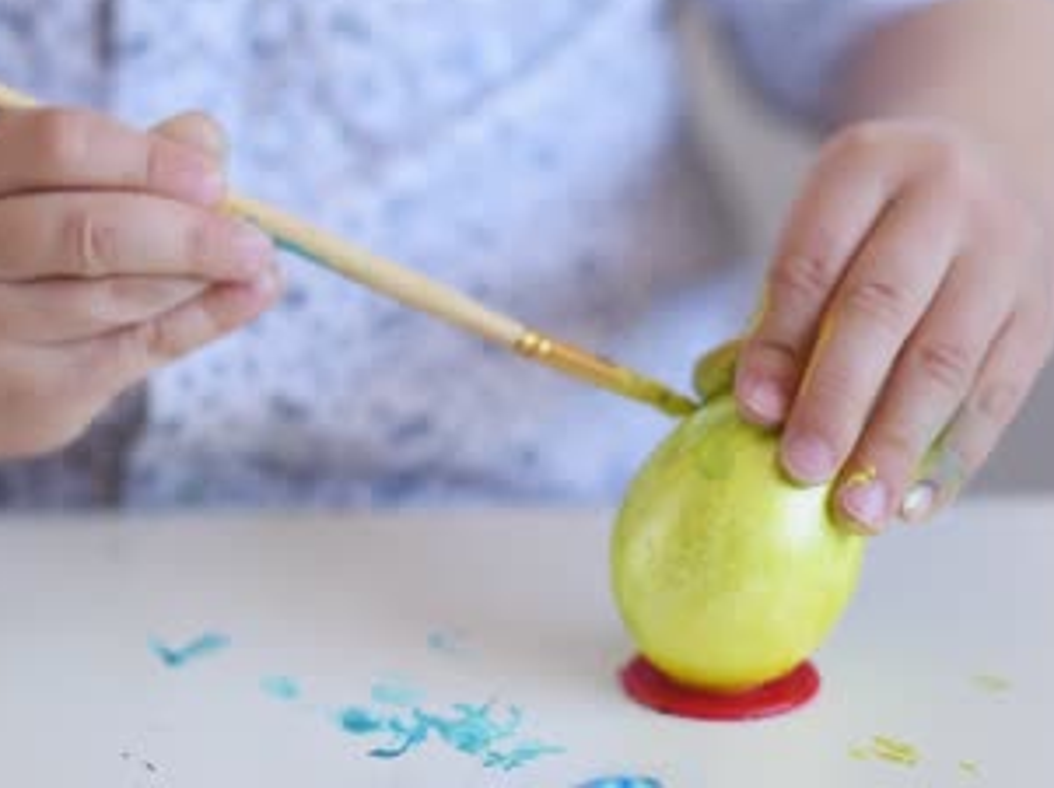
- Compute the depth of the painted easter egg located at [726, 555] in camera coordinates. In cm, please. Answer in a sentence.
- The painted easter egg located at [726, 555] has a depth from the camera of 54.6 centimeters.
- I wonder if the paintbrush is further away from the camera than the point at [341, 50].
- No
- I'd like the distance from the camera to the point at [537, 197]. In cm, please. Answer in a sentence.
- The camera sees the point at [537, 197] at a depth of 71.6 centimeters.
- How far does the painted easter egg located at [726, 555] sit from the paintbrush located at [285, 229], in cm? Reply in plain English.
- Straight-line distance, the paintbrush located at [285, 229] to the painted easter egg located at [726, 555]: 9.6 centimeters.
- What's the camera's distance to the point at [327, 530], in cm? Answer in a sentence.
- In this image, the depth of the point at [327, 530] is roughly 65.9 centimeters.
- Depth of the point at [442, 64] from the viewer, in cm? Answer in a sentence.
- Relative to the camera, the point at [442, 64] sits at a depth of 70.5 centimeters.
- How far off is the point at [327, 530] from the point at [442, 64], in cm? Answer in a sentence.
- In the real scene, the point at [442, 64] and the point at [327, 530] are separated by 11.2 centimeters, point to point.
